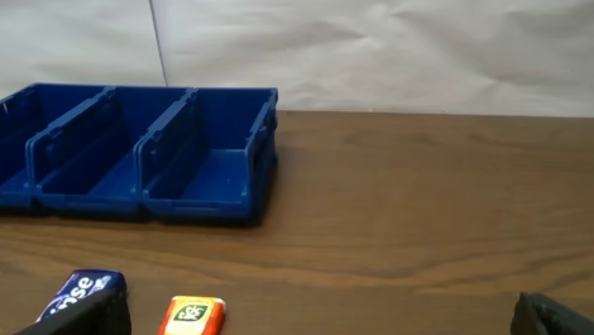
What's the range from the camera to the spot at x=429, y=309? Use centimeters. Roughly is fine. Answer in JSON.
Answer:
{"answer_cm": 29}
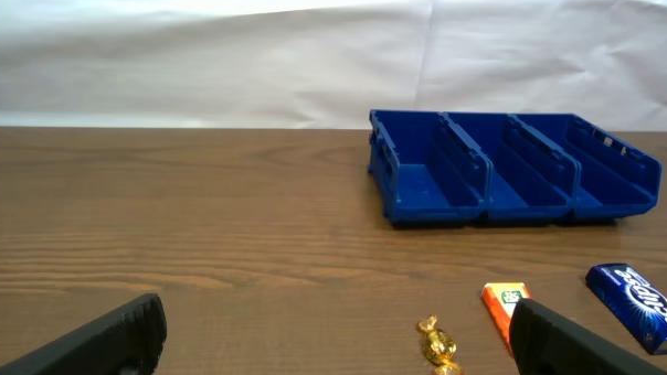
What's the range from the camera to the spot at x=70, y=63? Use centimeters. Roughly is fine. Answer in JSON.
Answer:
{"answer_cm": 55}
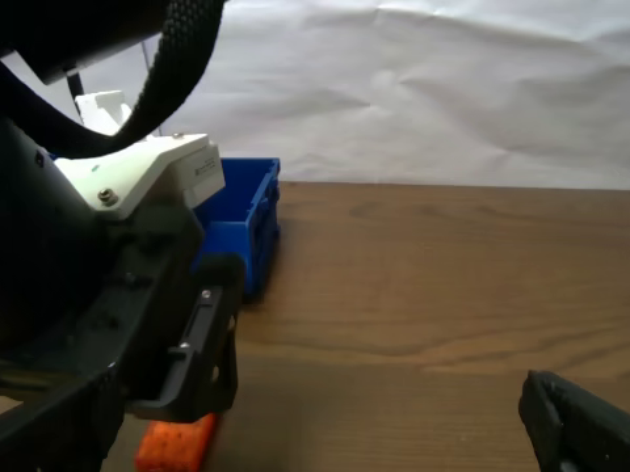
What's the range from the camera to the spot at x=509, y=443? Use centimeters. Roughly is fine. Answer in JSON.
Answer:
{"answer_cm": 26}
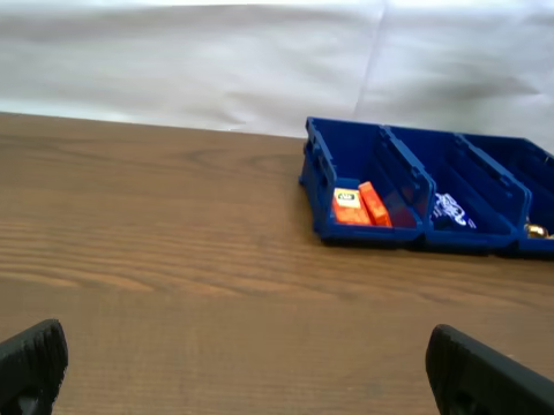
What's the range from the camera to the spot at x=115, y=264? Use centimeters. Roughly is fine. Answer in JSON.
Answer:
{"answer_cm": 33}
